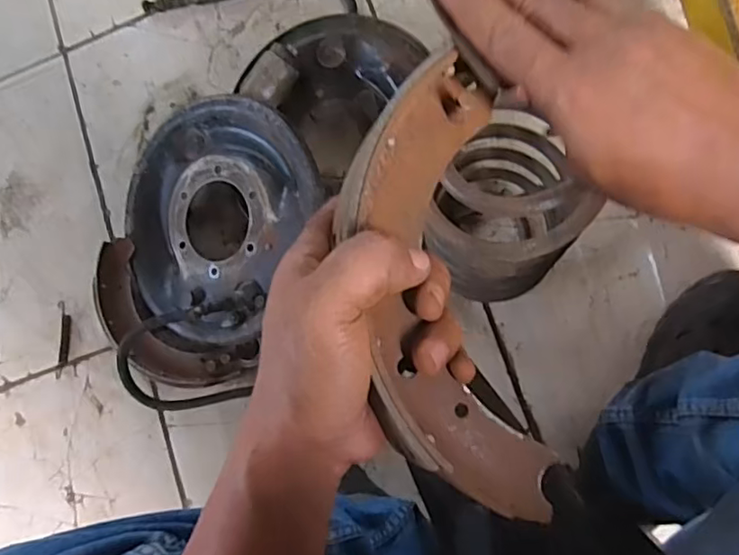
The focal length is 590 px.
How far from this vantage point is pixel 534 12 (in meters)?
0.254

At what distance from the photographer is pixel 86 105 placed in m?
0.765

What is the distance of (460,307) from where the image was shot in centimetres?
66.8

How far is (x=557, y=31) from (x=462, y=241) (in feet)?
0.599

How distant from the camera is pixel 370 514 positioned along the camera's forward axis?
526mm

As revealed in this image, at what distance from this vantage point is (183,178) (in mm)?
677

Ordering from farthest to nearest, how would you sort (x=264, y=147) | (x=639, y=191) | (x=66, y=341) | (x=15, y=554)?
(x=66, y=341) > (x=264, y=147) > (x=15, y=554) > (x=639, y=191)

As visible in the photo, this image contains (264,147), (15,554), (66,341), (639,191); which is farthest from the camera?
(66,341)

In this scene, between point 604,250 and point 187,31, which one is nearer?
point 604,250

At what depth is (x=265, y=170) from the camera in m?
0.644

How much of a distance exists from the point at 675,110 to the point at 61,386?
735mm

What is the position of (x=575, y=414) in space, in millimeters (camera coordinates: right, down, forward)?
(222, 148, 629)

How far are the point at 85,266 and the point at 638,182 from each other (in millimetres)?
686

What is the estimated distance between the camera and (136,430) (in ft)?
2.319

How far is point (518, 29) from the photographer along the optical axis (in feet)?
0.809

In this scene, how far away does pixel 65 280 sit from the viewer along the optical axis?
743mm

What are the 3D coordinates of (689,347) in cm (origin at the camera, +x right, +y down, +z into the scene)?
(31.3, 6.8, 57.3)

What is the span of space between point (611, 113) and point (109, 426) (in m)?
0.681

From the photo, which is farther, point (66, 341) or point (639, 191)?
point (66, 341)

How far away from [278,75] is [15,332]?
0.467 metres

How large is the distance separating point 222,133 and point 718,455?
570 millimetres

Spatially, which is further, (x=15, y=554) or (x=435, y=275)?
(x=15, y=554)

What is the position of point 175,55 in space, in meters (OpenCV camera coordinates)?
(-0.249, -0.285, 0.753)
